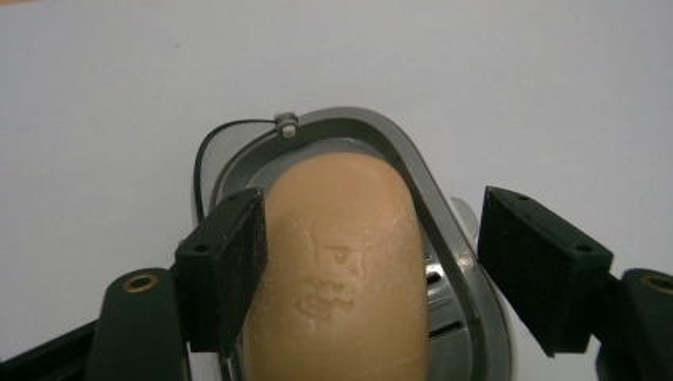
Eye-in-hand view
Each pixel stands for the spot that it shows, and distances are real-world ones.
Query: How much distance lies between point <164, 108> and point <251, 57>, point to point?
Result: 6.7 cm
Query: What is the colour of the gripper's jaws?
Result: The gripper's jaws are black.
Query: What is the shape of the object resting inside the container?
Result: The object is a rounded oblong.
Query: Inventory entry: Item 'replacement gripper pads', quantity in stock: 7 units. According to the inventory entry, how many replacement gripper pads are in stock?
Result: The inventory entry states that 7 units are in stock.
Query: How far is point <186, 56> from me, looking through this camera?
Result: 23.0 cm
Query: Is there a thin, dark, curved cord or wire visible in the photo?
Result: Yes, a thin, dark, curved cord or wire is visible.
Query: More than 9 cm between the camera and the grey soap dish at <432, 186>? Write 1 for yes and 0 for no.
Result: 1
